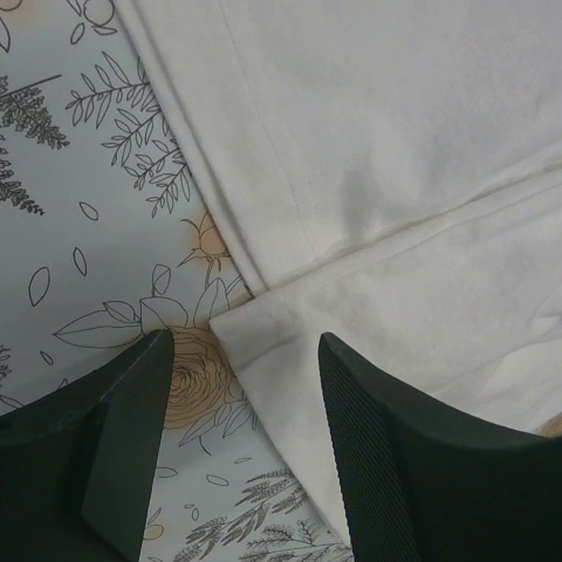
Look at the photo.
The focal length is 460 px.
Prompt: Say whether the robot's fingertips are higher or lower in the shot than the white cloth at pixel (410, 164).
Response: In the shot, the robot's fingertips appear lower than the white cloth at pixel (410, 164).

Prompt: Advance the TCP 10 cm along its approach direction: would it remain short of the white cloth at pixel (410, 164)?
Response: No.

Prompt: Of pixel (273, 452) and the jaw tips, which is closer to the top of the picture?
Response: The jaw tips are closer to the top edge than pixel (273, 452).

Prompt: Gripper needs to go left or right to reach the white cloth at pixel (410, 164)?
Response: I'm going with right.

